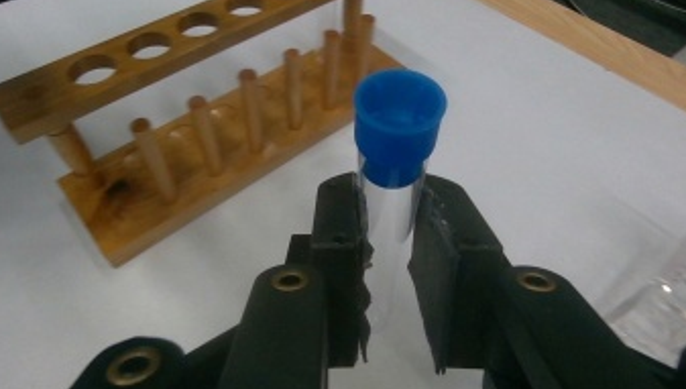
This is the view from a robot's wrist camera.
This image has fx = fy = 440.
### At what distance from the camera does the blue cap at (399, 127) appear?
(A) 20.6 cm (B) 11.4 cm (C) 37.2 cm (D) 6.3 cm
D

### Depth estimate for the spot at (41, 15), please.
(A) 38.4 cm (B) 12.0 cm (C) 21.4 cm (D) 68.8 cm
A

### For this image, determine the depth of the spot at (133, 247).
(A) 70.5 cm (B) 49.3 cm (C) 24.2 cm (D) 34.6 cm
C

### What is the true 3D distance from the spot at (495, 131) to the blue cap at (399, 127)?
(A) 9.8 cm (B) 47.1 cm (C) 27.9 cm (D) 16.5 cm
C

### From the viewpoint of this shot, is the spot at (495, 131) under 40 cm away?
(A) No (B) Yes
B

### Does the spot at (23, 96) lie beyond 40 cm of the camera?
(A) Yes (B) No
B

